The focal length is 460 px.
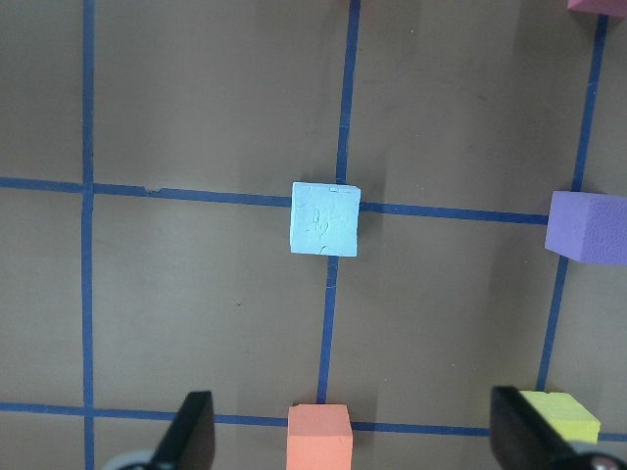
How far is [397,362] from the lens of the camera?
48.2 centimetres

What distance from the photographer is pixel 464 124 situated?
44.1 cm

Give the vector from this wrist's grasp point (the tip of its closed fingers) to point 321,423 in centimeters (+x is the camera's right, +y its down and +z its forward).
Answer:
(-0.6, 12.9, 29.2)

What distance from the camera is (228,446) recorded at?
1.618 feet

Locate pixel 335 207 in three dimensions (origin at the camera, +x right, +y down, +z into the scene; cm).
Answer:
(1.7, -2.4, 39.2)

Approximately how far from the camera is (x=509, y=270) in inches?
18.44

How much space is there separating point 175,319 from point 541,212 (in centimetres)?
38.6

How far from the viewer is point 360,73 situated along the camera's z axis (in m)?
0.430

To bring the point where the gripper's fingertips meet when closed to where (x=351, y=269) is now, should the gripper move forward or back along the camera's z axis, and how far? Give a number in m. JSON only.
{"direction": "forward", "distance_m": 0.303}

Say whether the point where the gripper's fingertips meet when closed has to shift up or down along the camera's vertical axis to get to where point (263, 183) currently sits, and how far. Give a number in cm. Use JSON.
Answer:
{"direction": "up", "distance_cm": 10.8}

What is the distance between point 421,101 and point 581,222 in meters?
0.182

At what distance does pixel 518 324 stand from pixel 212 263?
0.325m

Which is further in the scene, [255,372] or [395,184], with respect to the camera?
[255,372]

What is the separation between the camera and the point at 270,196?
44.8 cm

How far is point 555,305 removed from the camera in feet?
1.564

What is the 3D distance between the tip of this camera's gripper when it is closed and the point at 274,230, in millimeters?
305

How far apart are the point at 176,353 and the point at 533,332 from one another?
375 millimetres

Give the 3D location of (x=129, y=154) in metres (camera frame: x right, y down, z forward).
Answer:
(-0.178, -0.077, 0.436)

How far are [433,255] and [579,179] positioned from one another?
0.163 metres

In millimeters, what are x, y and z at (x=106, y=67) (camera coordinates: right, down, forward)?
(-194, -156, 422)

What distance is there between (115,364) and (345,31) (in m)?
0.403

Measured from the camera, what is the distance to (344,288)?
1.529 feet

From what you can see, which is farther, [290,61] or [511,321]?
[511,321]

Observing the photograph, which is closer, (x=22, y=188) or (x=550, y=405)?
(x=22, y=188)

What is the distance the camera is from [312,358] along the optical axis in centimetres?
47.8
